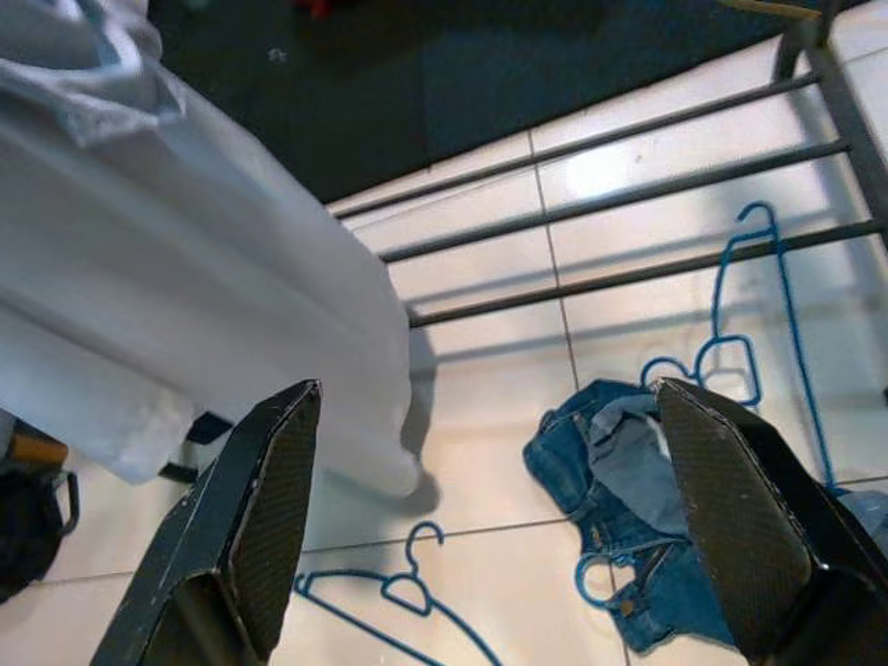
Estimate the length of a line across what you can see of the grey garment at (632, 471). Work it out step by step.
Physical size ≈ 13.7 cm
Edge pixels: (613, 399), (647, 524)
Apparent size = √((647 − 613)² + (524 − 399)²) = 130 px
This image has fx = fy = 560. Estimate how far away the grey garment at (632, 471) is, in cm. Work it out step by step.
Distance from the camera = focal length × physical size ÷ apparent size = 560 × 13.7 ÷ 130 = 59.0 cm
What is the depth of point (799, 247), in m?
0.647
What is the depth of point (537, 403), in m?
0.750
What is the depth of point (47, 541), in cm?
105.0
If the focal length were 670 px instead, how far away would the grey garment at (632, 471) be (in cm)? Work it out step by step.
Distance from the camera = focal length × physical size ÷ apparent size = 670 × 13.7 ÷ 130 = 70.6 cm
